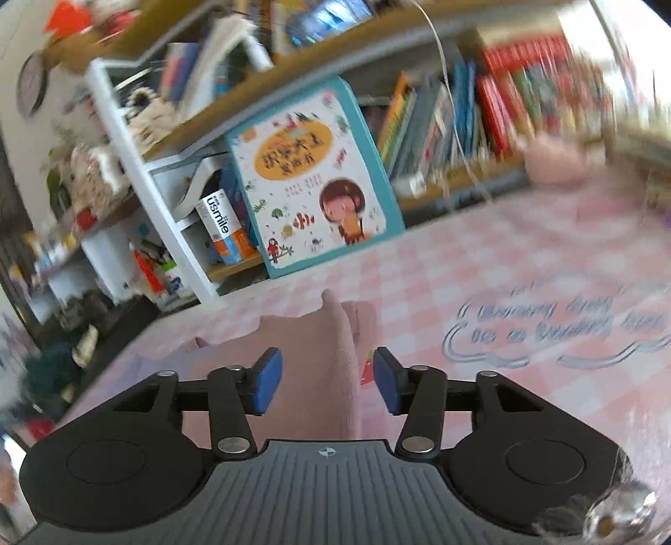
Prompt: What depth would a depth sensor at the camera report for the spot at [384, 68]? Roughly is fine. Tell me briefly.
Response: I'd say 53cm.

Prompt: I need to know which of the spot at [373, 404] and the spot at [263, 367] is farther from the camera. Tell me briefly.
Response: That's the spot at [373, 404].

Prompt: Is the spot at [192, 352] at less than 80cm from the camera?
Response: Yes

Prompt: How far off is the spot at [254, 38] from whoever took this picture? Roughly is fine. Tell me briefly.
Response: 43cm from the camera.

